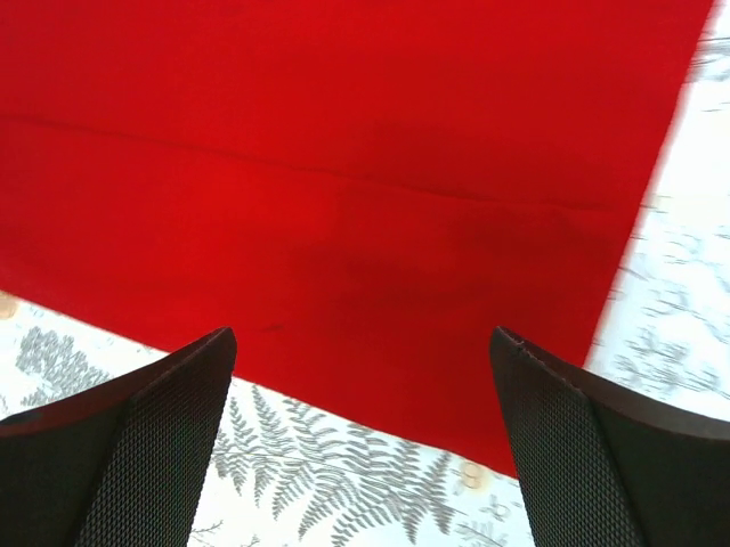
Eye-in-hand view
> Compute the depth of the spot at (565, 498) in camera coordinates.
9.2 centimetres
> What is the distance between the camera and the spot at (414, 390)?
22.2 centimetres
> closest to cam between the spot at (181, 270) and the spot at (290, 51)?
the spot at (290, 51)
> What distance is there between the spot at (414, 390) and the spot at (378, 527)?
8.2 centimetres
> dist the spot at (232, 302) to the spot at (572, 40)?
20.1 centimetres
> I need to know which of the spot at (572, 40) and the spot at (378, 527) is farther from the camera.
the spot at (378, 527)
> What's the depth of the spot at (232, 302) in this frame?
24.3 centimetres
